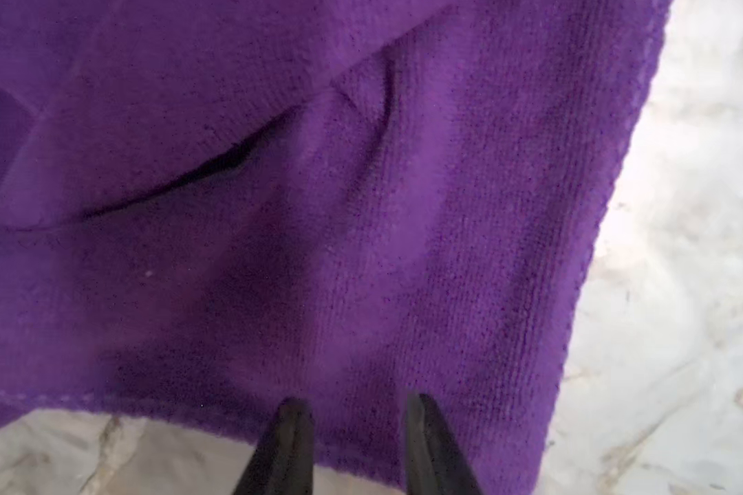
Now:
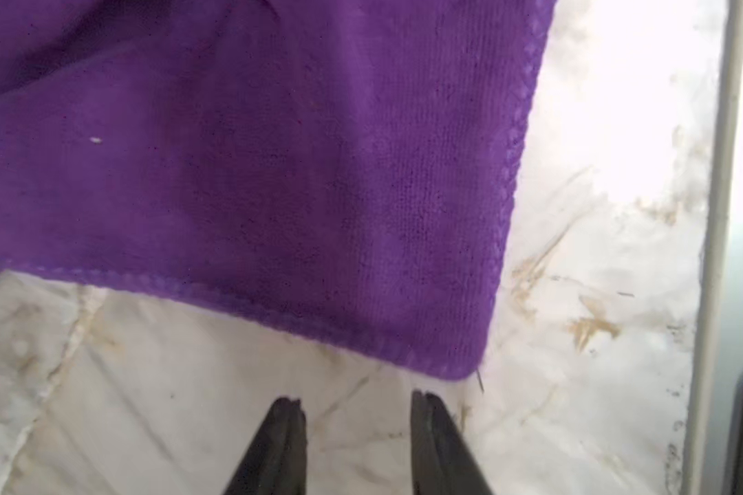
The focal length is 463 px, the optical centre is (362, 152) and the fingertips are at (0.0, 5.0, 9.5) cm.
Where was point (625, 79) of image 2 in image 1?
[733, 281]
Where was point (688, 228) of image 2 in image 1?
out of view
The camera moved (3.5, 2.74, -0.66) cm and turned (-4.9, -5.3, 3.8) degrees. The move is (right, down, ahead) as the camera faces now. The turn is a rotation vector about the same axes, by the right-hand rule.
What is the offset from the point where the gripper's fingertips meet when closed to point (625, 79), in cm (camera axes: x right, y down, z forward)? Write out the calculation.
In image 1: (733, 281)
Lens distortion: small
Corrected for the turn = (733, 281) rotated by (4.9, 5.3, -3.8) degrees = (808, 220)
Disparity in x = 808 - 625 = 183 px
Pixels from centre = 808 - 362 = 446 px
Depth = (focal length · move right - pixels from centre · move ahead) / disparity = (463 · 3.5 - 446 · (-0.66)) / 183 = (1620.5 - (-294.36)) / 183 = 1914.86 / 183 = 10.5 cm
Right of the camera = (x - centre x) · depth / focal length = (625 - 362) · 10.5 / 463 = 6.0 cm
Down from the camera = (y - centre y) · depth / focal length = (79 - 152) · 10.5 / 463 = -1.7 cm
From the fingertips = (right, down, depth) - fingertips = (6.0, -1.7, 10.5) - (0.0, 5.0, 9.5) = (6.0, -6.7, 1.0) cm
Would closing now pinch that exact spot? no
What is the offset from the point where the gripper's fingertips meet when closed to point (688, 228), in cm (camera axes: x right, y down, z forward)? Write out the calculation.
In image 1: out of view, so can't triangulate
Depth by eye ≈ 10.9 cm
Right of the camera = (x - centre x) · depth / focal length = (688 - 362) · 10.9 / 463 = 7.7 cm
Down from the camera = (y - centre y) · depth / focal length = (228 - 152) · 10.9 / 463 = 1.8 cm
From the fingertips = (right, down, depth) - fingertips = (7.7, 1.8, 10.9) - (0.0, 5.0, 9.5) = (7.7, -3.2, 1.4) cm
Would closing now pinch that exact spot? no
